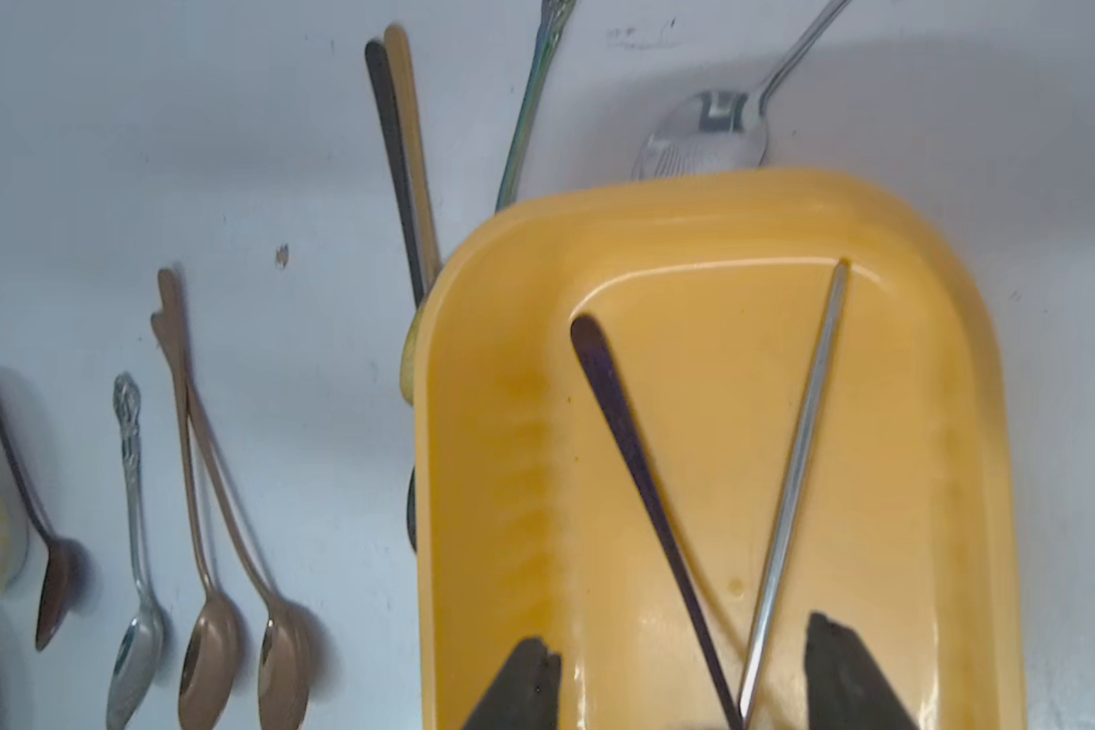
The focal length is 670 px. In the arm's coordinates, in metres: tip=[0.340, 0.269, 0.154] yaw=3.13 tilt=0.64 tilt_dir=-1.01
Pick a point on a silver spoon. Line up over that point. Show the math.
Silver spoon: at (799, 456)
Going straight down, the gripper lands at: (640, 658)
Offset right in the picture ≈ 0.001 m
Offset up in the picture ≈ 0.002 m
Picture right, in the arm's axes = (cos(yaw), sin(yaw)) = (cos(3.13), sin(3.13)) = (-1.000, 0.012)
Picture up, in the arm's axes = (-sin(yaw), cos(yaw)) = (-0.012, -1.000)
Move = offset right · picture right + offset up · picture up = 0.001 · (-1.000, 0.012) + 0.002 · (-0.012, -1.000) = (-0.001, -0.002) m
Goal = tip + move = (0.340, 0.269) + (-0.001, -0.002) = (0.339, 0.267) m
Distance to move = √((-0.001)² + (-0.002)²) = 0.002 m
Lined up before moving (within 0.02 m)? 0.002 < 0.02, so yes
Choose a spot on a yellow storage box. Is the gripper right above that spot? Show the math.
Yellow storage box: at (493, 435)
Going straight down, the gripper lands at: (640, 658)
Offset right in the picture ≈ -0.096 m
Offset up in the picture ≈ 0.007 m
Picture right, in the arm's axes = (cos(yaw), sin(yaw)) = (cos(3.13), sin(3.13)) = (-1.000, 0.012)
Picture up, in the arm's axes = (-sin(yaw), cos(yaw)) = (-0.012, -1.000)
Move = offset right · picture right + offset up · picture up = -0.096 · (-1.000, 0.012) + 0.007 · (-0.012, -1.000) = (0.096, -0.008) m
Goal = tip + move = (0.340, 0.269) + (0.096, -0.008) = (0.436, 0.261) m
Distance to move = √(0.096² + (-0.008)²) = 0.096 m
Lined up (within 0.02 m)? 0.096 ≥ 0.02, so no
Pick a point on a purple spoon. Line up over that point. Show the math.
Purple spoon: at (644, 468)
Going straight down, the gripper lands at: (640, 658)
Offset right in the picture ≈ -0.053 m
Offset up in the picture ≈ -0.006 m (as if seen from straight overhead; perspective puts the point's pixel above the landing spot)
Picture right, in the arm's axes = (cos(yaw), sin(yaw)) = (cos(3.13), sin(3.13)) = (-1.000, 0.012)
Picture up, in the arm's axes = (-sin(yaw), cos(yaw)) = (-0.012, -1.000)
Move = offset right · picture right + offset up · picture up = -0.053 · (-1.000, 0.012) + (-0.006) · (-0.012, -1.000) = (0.053, 0.005) m
Goal = tip + move = (0.340, 0.269) + (0.053, 0.005) = (0.393, 0.274) m
Distance to move = √(0.053² + 0.005²) = 0.053 m
Lined up before moving (within 0.02 m)? 0.053 ≥ 0.02, so no
